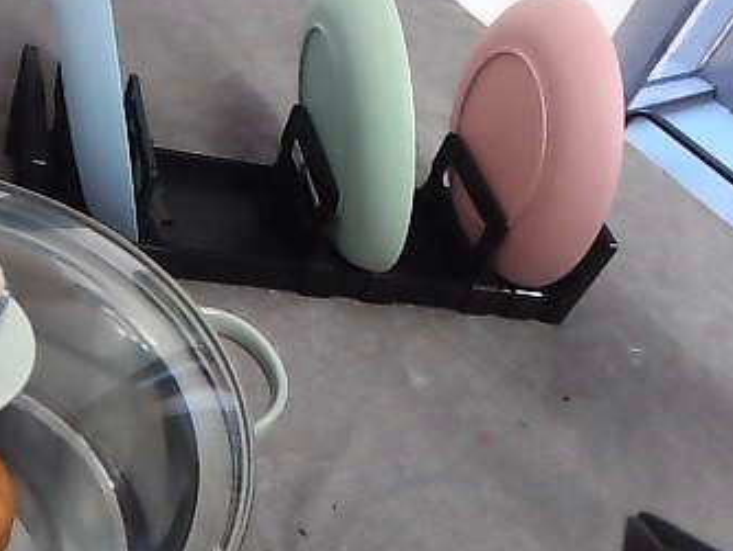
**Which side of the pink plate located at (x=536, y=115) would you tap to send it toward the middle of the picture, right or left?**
right

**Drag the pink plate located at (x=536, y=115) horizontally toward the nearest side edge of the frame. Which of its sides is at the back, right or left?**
left

